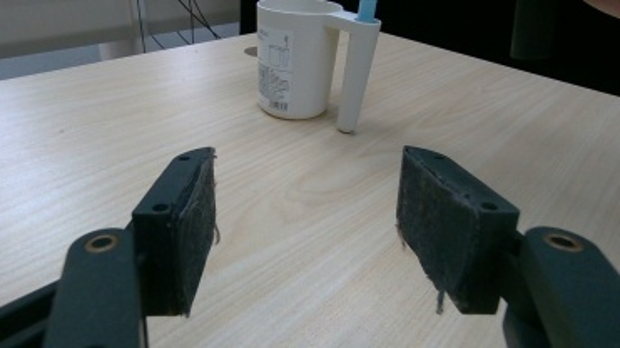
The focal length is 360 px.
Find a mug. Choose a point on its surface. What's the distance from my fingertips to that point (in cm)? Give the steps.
Where the fingertips would meet: pixel (310, 171), depth ≈ 11.4 cm
Mug: pixel (301, 24), depth ≈ 29.0 cm
Forward = object depth - fingertip depth = 29.0 - 11.4 = 17.6 cm
Right of the fingertips ≈ 0.8 cm
Down from the fingertips ≈ -10.6 cm
Straight-line distance = sqrt(forward^2 + right^2 + down^2) = sqrt(17.6^2 + 0.8^2 + (-10.6)^2) = 20.6 cm
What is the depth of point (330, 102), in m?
0.383
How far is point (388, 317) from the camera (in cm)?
17.6
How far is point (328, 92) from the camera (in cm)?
34.6
